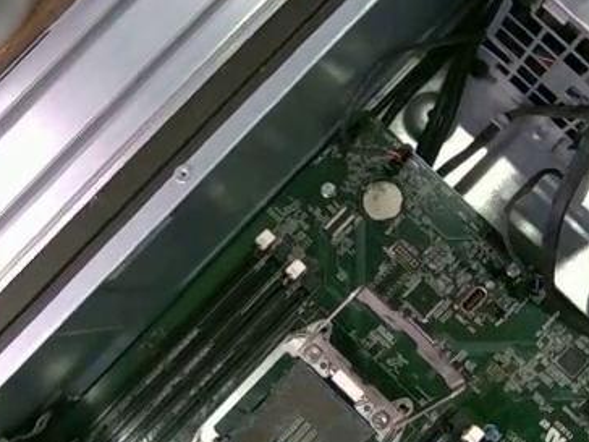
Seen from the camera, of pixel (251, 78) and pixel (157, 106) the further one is pixel (157, 106).
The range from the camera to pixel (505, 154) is 33.6 centimeters.
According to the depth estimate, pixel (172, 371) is 31.6 centimeters from the camera.
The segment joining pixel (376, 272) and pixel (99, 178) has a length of 15.9 centimeters.
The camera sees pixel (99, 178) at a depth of 35.6 centimeters.
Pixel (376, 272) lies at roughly 32.0 centimeters from the camera.
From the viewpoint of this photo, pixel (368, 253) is 32.1 centimeters away.
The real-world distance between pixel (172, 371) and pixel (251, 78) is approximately 18.4 centimeters.
